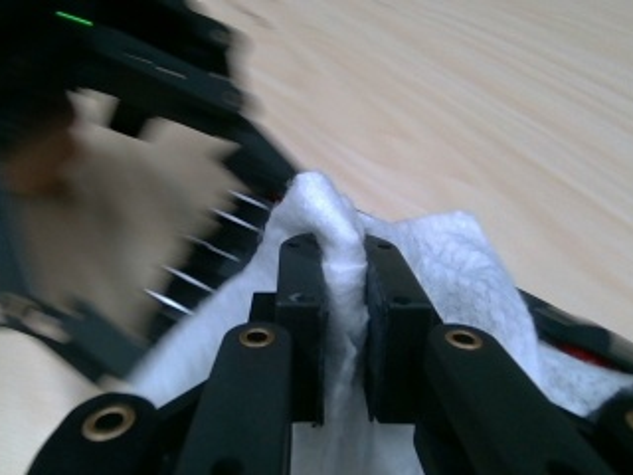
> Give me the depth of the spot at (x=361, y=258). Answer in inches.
3.6 in
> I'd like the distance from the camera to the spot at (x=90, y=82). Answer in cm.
12.4 cm
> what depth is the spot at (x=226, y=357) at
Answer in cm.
6.1 cm
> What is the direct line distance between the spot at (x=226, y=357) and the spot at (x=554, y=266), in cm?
14.8 cm
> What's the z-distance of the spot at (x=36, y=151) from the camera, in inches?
5.7 in
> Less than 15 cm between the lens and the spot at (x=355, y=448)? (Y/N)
Y
